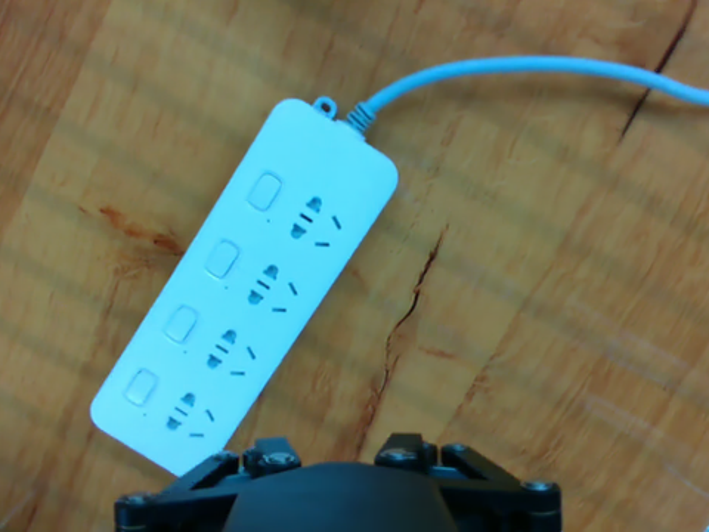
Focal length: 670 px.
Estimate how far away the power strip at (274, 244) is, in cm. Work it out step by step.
Real size ≈ 21.0 cm
Edges: (143, 454), (348, 126)
Size in pixels = sqrt((348 - 143)^2 + (454 - 126)^2) = 387 px
Distance = focal length * real size / size in pixels = 670 * 21.0 / 387 = 36.4 cm
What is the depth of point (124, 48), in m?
0.36
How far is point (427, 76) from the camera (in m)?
0.34
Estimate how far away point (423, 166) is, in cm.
36.7
